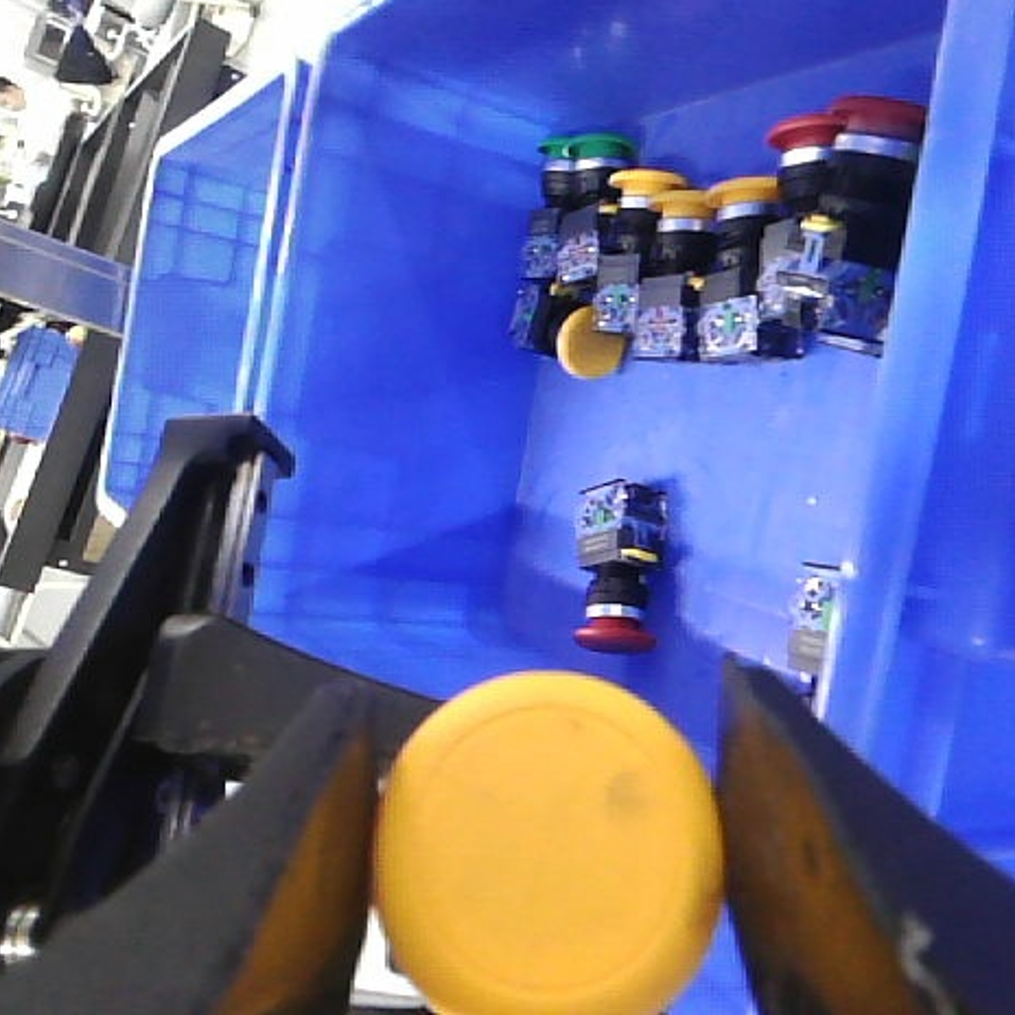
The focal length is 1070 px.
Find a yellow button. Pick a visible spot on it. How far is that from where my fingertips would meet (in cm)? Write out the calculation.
Where the fingertips would meet: pixel (548, 758), depth ≈ 11.7 cm
Yellow button: pixel (550, 849), depth ≈ 10.1 cm
Ahead = object depth - fingertip depth = 10.1 - 11.7 = -1.6 cm
Right of the fingertips ≈ 0.0 cm
Down from the fingertips ≈ 0.4 cm
Straight-line distance = √(ahead² + right² + down²) = √((-1.6)² + 0.0² + 0.4²) = 1.6 cm
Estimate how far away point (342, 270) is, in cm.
53.8
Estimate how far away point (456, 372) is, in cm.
57.0
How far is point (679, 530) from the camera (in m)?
0.460
